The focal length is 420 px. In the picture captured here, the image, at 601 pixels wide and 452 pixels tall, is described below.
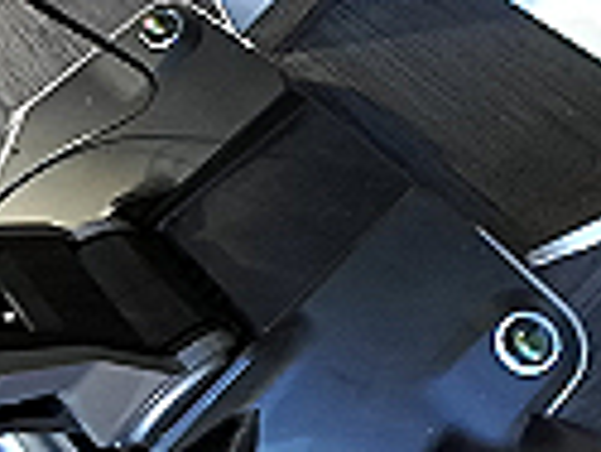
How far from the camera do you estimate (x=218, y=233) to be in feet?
1.575

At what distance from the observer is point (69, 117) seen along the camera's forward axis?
0.520 m

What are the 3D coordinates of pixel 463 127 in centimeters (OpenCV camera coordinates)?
(27.7, -16.7, 69.8)

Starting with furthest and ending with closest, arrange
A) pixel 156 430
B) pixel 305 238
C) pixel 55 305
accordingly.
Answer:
1. pixel 305 238
2. pixel 156 430
3. pixel 55 305

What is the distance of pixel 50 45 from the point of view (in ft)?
3.092

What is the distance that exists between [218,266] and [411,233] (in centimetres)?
21.1

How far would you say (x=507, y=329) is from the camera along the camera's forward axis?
0.376 meters

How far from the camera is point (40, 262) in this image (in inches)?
12.22

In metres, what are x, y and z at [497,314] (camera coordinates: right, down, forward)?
(0.188, 0.085, 0.389)

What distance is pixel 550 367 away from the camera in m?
0.369

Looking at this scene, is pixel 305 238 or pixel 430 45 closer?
pixel 305 238

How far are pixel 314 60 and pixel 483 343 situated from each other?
59.9 cm

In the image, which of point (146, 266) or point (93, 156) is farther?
point (93, 156)

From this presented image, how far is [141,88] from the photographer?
51.9cm

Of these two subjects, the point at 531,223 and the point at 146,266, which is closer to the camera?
the point at 146,266

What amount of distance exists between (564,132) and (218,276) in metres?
0.588

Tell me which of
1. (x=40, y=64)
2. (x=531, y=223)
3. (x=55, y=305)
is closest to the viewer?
(x=55, y=305)

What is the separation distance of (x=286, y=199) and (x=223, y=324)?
0.165 meters

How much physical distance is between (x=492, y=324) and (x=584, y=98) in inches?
19.25

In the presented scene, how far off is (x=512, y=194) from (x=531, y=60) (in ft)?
0.772

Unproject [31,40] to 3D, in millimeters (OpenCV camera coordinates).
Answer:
(-595, -411, 957)

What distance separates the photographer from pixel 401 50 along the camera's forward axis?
0.748 meters

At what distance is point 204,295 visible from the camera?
42.7 centimetres
